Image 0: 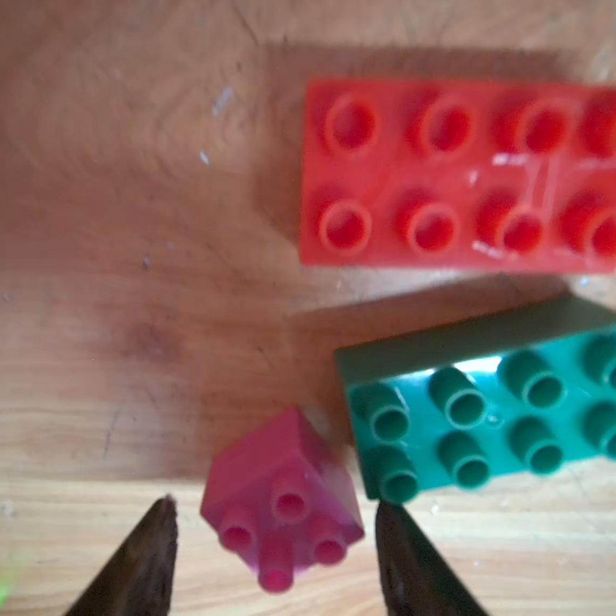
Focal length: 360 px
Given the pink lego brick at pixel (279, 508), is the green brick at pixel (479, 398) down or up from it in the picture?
up
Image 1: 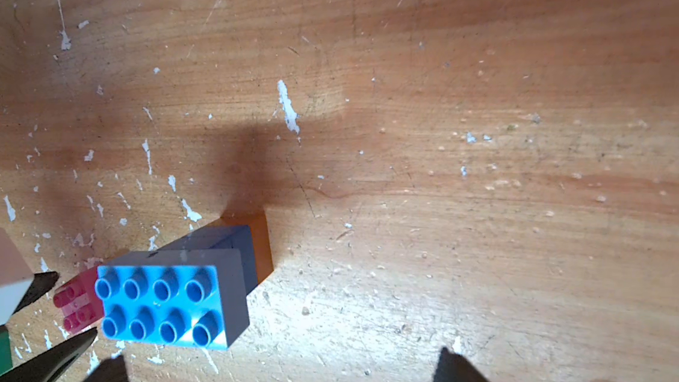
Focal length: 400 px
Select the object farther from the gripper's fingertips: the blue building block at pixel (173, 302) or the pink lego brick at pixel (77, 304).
the pink lego brick
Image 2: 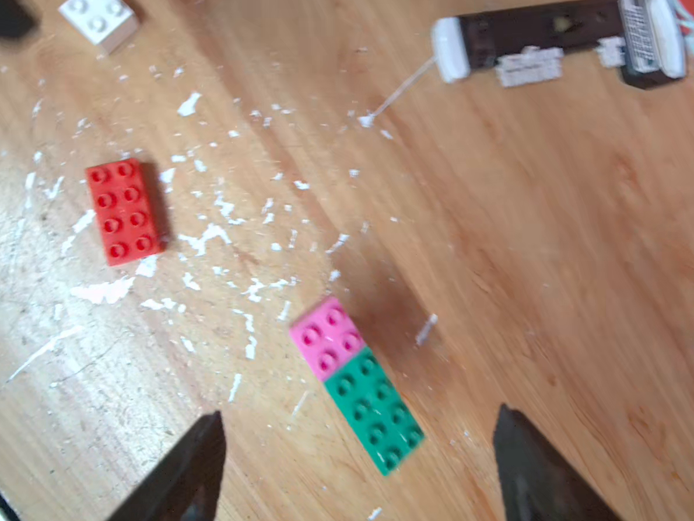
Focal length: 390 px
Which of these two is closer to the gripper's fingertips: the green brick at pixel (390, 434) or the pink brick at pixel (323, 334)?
the pink brick
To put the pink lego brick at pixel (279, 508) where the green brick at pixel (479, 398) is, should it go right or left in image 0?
right
